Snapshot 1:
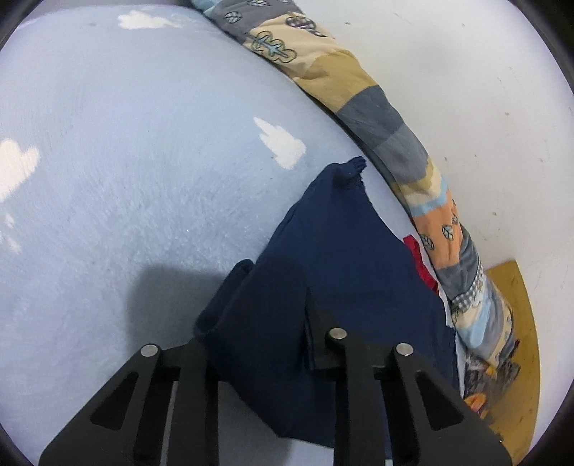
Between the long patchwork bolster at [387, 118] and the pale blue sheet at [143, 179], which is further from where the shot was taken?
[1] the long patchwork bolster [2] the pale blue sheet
1
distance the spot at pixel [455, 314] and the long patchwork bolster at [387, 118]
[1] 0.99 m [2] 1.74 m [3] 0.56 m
3
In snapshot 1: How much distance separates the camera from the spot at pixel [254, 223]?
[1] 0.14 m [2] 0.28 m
1
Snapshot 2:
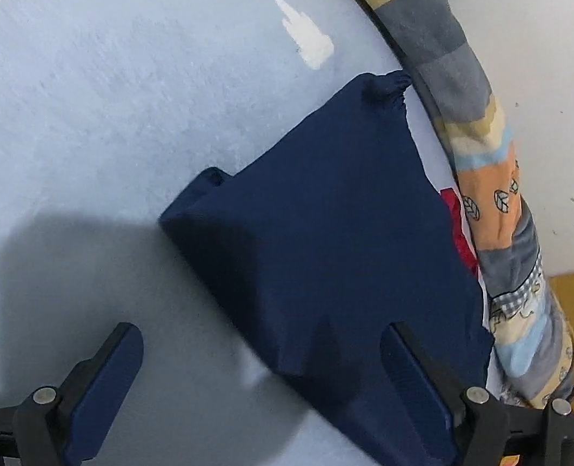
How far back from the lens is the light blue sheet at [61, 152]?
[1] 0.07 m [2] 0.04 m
1
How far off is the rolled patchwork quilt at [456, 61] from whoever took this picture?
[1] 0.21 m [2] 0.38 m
2
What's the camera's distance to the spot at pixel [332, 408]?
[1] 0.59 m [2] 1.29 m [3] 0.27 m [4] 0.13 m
4
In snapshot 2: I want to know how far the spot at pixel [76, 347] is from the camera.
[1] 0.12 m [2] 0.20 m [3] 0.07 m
3
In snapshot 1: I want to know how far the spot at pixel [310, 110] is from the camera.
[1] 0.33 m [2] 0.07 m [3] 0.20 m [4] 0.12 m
1
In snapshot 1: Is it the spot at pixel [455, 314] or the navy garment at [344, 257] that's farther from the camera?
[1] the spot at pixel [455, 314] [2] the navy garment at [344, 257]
1
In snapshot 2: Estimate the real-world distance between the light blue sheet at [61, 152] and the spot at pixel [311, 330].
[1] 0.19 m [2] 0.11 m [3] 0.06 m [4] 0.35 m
2
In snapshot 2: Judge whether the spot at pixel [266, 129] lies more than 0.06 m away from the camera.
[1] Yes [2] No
1
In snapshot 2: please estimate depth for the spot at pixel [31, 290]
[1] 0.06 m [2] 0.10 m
1
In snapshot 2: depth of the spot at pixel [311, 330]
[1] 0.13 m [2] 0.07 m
1
